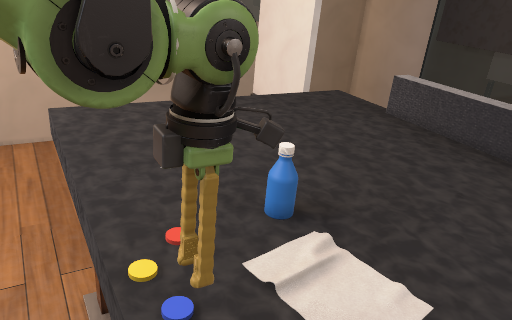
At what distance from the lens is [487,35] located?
9.693ft

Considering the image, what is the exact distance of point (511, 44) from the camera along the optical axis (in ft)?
9.258

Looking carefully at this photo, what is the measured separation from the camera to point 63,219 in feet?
6.901

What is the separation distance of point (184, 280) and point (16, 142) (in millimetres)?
2790

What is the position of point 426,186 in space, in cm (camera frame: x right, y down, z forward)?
(42.7, 6.6, 101.9)

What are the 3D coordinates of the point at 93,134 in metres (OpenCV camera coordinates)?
(-0.455, -0.071, 1.139)

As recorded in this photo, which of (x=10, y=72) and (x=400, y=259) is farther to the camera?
(x=10, y=72)

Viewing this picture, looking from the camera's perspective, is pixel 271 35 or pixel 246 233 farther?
pixel 271 35

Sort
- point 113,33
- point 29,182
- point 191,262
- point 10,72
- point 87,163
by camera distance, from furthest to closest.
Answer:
point 10,72, point 29,182, point 87,163, point 191,262, point 113,33

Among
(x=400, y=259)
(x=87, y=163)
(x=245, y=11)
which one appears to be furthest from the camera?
(x=87, y=163)

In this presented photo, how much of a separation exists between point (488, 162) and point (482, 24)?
2245mm

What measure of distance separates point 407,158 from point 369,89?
3.080 metres

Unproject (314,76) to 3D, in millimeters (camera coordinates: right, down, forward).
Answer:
(578, -825, 4021)

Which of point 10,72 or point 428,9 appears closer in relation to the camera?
point 10,72

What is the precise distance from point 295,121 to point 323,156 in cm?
30.1

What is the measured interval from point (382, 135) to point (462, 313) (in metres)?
0.809

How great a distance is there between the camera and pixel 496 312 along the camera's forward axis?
0.625 meters

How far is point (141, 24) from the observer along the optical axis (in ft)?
0.883

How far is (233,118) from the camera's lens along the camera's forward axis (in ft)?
1.302

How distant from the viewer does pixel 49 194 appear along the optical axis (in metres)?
2.317

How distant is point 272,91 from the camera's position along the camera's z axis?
280.7 cm

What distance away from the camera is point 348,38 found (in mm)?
4049

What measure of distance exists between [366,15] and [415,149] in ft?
10.278
